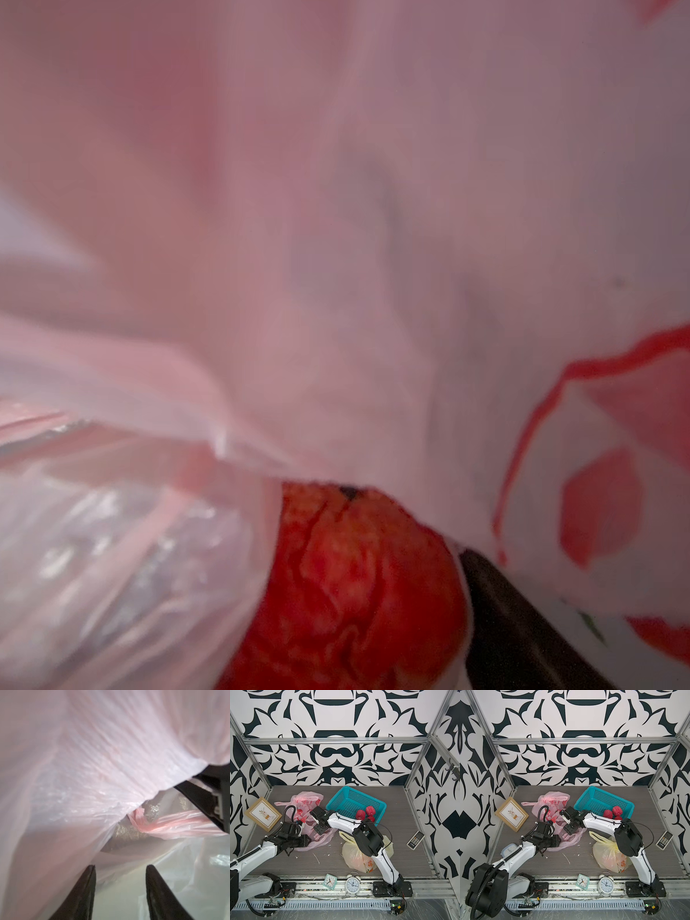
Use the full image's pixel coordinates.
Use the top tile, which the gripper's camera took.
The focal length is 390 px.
To line the gripper up with the wrinkled red apple at x=355, y=595, it needs to move 0.6 cm right.
